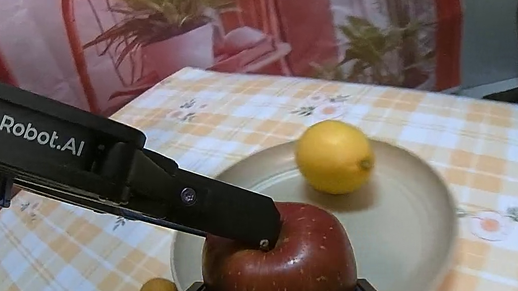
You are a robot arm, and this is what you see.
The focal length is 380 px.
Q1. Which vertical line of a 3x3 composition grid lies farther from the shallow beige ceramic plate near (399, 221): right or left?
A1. Left.

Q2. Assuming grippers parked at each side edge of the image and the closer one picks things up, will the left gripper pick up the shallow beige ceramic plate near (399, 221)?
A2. No.

